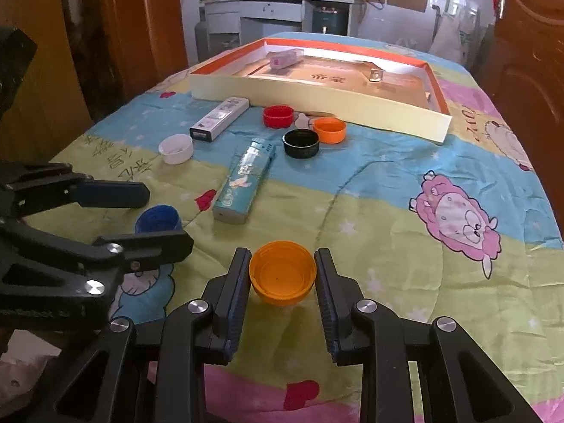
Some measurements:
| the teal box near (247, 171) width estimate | 23 mm. |
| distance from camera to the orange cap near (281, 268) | 113 mm. |
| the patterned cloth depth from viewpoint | 156 mm. |
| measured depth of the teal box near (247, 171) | 187 mm. |
